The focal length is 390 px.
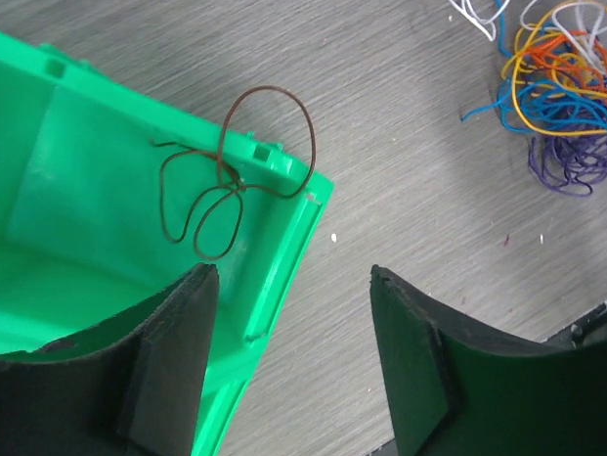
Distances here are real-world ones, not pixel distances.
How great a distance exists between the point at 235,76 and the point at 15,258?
16.4 cm

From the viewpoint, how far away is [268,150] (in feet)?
0.58

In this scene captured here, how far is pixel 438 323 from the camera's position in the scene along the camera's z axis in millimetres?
87

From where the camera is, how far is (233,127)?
0.804 feet

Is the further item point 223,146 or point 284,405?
point 284,405

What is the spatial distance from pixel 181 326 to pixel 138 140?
16.5cm

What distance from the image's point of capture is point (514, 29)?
27.7cm

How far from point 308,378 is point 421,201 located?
0.16 m

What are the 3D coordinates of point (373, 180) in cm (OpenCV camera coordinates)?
(5.0, -3.4, 27.6)

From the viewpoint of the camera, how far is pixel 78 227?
0.23 m

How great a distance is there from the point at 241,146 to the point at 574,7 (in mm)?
287

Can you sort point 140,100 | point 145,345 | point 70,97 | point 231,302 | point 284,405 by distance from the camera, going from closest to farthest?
point 145,345, point 140,100, point 70,97, point 231,302, point 284,405

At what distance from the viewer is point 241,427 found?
0.29 meters

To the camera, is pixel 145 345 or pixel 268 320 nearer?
pixel 145 345

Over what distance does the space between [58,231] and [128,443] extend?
19.8 centimetres

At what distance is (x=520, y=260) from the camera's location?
323mm

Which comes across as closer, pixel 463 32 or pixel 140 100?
pixel 140 100

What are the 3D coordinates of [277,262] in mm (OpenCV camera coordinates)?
(-15, 20, 224)

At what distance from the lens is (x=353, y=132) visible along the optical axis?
0.869 feet

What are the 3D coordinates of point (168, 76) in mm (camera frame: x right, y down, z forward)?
(-81, -91, 230)

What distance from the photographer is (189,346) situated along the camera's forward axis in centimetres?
10.9

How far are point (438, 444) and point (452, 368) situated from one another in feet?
0.07

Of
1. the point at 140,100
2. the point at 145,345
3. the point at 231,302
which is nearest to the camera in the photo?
the point at 145,345
